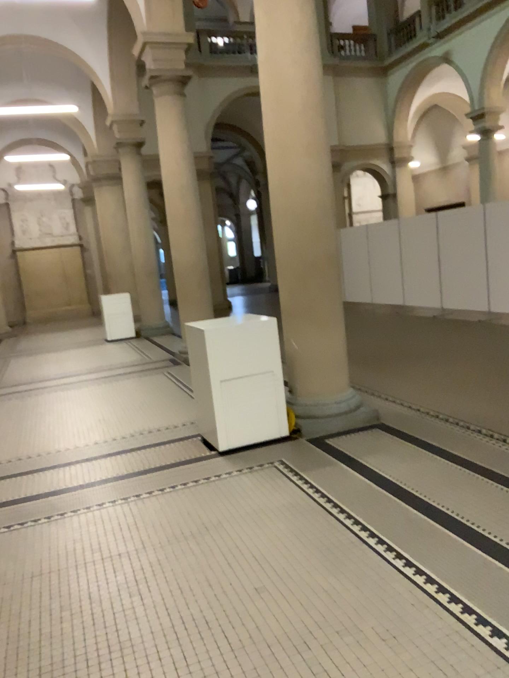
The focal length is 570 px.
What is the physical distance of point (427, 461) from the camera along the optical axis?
12.6 feet

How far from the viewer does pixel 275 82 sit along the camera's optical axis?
174 inches

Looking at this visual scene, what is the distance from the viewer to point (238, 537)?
3.05 m

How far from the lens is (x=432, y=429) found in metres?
4.37

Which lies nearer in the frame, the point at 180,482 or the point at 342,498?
the point at 342,498

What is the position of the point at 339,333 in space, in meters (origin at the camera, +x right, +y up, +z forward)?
(0.71, 0.03, 4.80)

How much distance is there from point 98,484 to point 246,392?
129 cm

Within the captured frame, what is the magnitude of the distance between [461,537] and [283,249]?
2.61 meters

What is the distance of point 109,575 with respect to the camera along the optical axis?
9.28ft

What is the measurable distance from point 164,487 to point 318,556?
1437mm

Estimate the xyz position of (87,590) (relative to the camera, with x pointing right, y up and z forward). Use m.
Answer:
(-0.80, -1.21, 2.70)

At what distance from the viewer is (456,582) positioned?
2.43 meters

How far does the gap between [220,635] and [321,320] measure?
2.84 m

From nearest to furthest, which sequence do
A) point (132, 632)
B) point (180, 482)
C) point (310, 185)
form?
point (132, 632) < point (180, 482) < point (310, 185)

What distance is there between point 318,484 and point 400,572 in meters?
1.08

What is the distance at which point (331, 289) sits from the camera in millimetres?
4715

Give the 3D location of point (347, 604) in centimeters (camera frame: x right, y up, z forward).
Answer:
(39, -112, 238)

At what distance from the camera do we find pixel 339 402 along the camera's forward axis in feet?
15.7

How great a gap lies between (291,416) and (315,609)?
2410 millimetres

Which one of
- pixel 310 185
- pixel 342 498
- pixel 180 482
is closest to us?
pixel 342 498

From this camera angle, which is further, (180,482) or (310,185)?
(310,185)

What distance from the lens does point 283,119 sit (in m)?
4.43

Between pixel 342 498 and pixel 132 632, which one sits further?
pixel 342 498
